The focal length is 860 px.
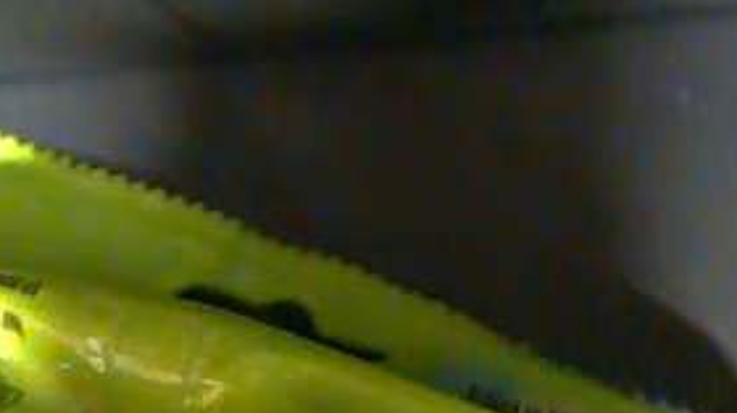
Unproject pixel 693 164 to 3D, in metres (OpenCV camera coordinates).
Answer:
(0.042, -0.006, 0.115)

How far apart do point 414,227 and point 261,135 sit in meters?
0.025

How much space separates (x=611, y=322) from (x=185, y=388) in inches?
2.22

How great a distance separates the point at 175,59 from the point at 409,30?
3.2 cm

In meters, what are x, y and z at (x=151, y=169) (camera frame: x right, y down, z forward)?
(-0.032, -0.005, 0.122)

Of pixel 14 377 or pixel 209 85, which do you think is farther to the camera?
pixel 209 85

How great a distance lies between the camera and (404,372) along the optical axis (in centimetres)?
10.4

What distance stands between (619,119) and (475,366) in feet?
0.126

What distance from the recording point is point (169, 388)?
9.7cm

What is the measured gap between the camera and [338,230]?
120 millimetres

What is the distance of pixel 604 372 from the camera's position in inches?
4.58

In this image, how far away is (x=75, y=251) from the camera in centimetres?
11.1

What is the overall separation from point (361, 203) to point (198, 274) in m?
0.025

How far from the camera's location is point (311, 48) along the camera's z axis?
115mm

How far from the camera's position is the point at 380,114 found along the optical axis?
0.119m

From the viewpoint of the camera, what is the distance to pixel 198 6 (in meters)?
0.090

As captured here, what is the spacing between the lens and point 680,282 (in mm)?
115

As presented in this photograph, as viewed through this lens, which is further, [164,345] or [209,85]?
[209,85]

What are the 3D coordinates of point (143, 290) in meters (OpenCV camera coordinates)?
(-0.029, 0.011, 0.108)
